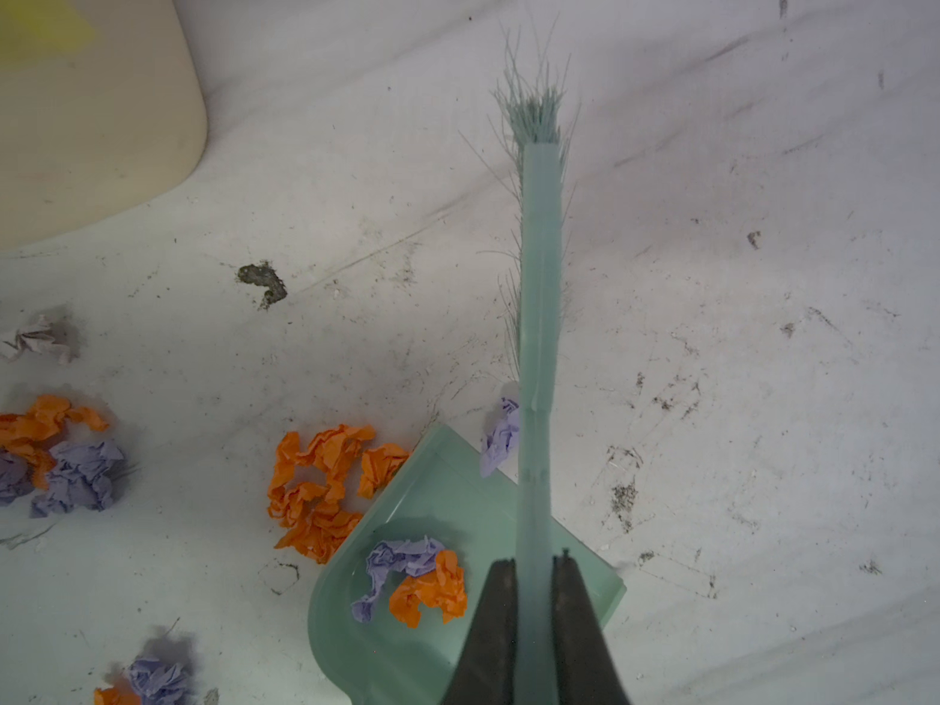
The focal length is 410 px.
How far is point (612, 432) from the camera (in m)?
0.249
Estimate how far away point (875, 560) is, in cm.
24.8
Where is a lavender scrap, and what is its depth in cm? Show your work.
Position in the image: (78, 481)
Endpoints: (75, 444), (77, 506)
Size in pixels = √((77 - 75)² + (506 - 444)²) = 62 px
Real size ≈ 3.3 cm
Depth = focal length × real size / size in pixels = 410 × 3.3 / 62 = 21.8 cm
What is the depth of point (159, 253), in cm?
25.0
